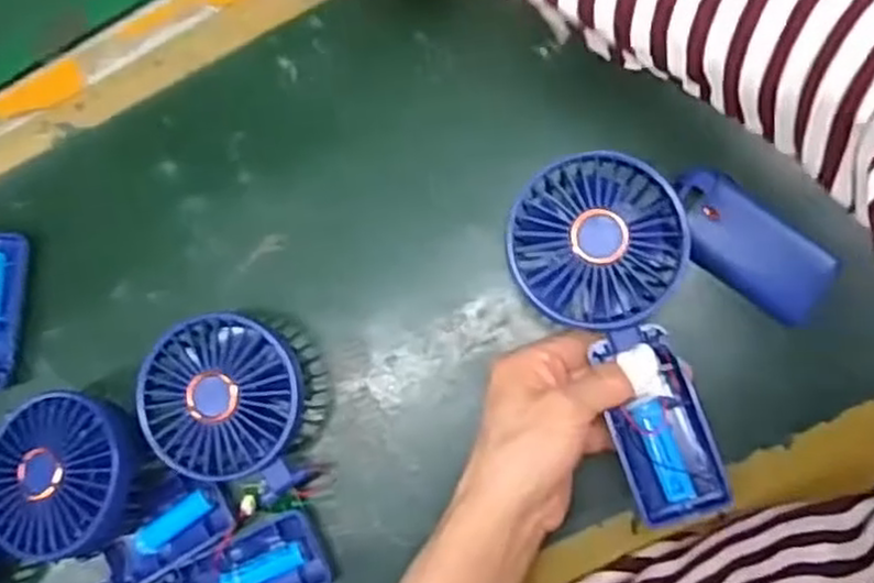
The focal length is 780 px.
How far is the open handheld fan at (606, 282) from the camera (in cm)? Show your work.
Endpoints: (590, 151), (652, 529)
Actual size ~ 18.8 cm
Size in the image = sqrt((652 - 590)**2 + (529 - 151)**2) = 383 px
Distance = focal length * actual size / size in the image = 780 * 18.8 / 383 = 38.3 cm
